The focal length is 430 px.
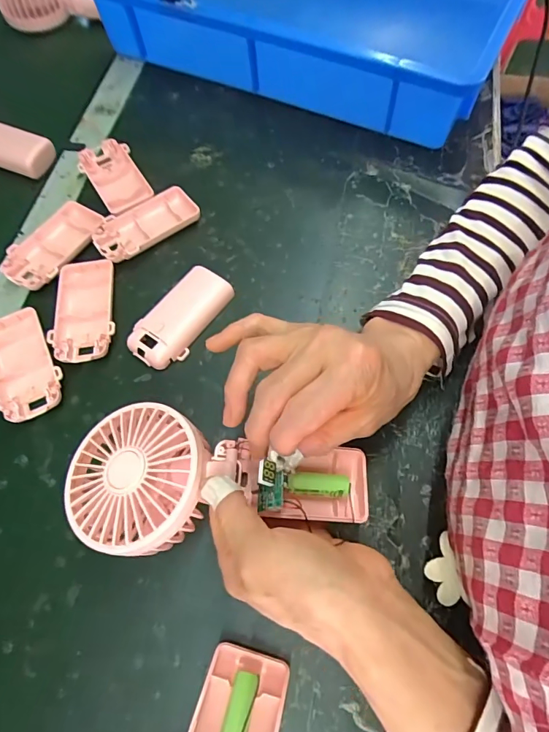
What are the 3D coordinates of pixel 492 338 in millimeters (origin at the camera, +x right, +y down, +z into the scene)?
(116, -15, 229)

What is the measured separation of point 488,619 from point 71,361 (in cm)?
31.8

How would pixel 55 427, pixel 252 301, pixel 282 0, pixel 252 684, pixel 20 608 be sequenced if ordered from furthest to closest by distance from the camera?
pixel 282 0, pixel 252 301, pixel 55 427, pixel 20 608, pixel 252 684

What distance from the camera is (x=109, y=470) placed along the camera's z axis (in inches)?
10.09

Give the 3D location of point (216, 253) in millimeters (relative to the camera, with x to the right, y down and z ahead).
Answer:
(-53, -104, 395)

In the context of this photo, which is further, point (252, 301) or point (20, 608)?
point (252, 301)

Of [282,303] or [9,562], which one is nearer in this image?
[9,562]

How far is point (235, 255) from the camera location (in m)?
0.391

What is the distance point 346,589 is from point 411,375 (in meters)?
0.124

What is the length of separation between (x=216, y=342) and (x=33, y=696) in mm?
244

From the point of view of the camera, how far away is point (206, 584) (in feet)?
0.925

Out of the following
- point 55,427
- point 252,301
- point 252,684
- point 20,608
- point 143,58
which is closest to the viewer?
point 252,684

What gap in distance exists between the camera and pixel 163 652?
0.270 meters

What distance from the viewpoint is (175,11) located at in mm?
421

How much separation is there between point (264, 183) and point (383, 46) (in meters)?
0.335

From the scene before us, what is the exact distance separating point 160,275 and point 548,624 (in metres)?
0.354

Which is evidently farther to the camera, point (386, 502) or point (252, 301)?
point (252, 301)

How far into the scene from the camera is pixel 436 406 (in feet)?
1.067

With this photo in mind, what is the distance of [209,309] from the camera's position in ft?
1.193

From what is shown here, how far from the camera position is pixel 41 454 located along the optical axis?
1.066 feet

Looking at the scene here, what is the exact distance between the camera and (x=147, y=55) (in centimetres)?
49.2

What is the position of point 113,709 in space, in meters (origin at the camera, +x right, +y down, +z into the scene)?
(-0.097, 0.208, 0.260)

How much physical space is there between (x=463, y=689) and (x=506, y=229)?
0.864 ft
